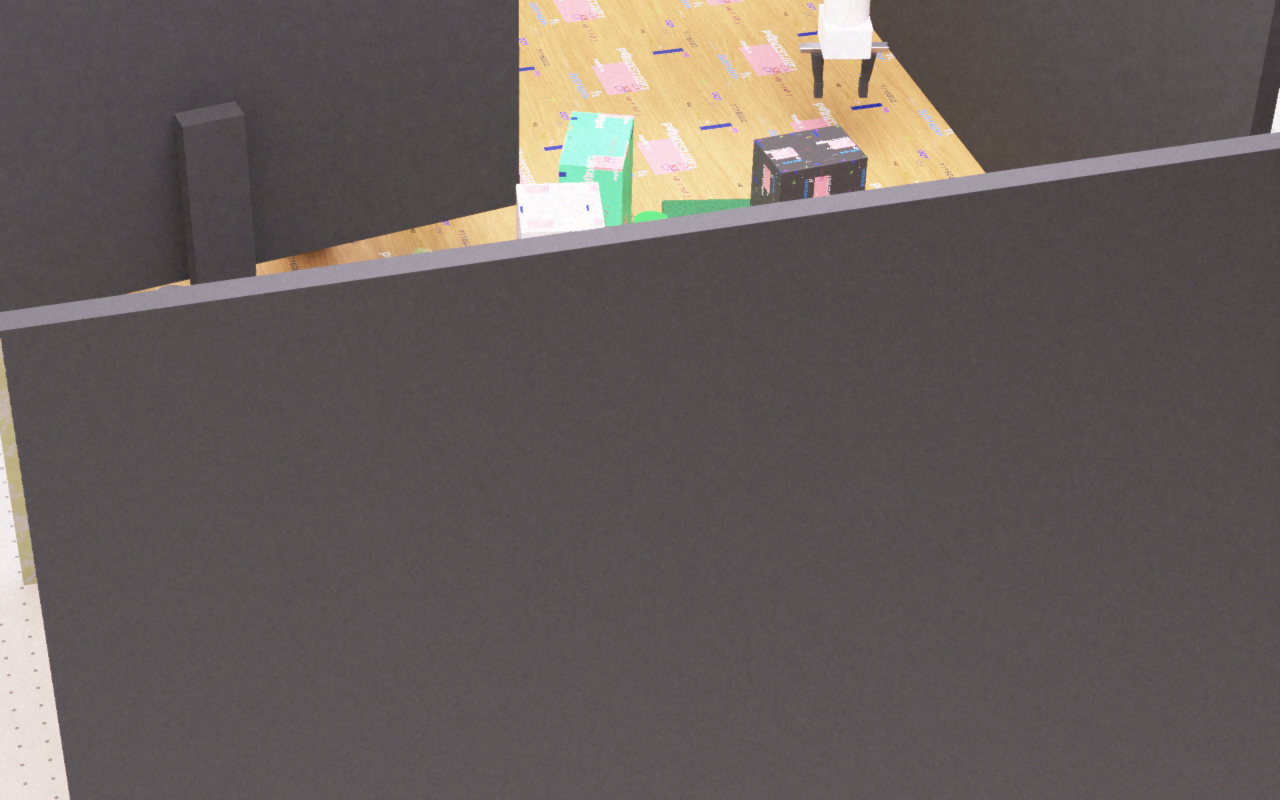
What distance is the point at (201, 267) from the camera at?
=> The depth of the point at (201, 267) is 2.27 m.
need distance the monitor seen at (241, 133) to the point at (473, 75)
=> As the crow flies, the monitor seen at (241, 133) to the point at (473, 75) is 0.23 m.
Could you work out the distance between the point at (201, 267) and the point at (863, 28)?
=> In the real scene, the point at (201, 267) and the point at (863, 28) are separated by 0.72 m, point to point.
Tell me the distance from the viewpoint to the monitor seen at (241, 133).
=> The monitor seen at (241, 133) sits 2.21 m from the camera.
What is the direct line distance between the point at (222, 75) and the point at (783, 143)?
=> The distance separating the point at (222, 75) and the point at (783, 143) is roughly 0.53 m.
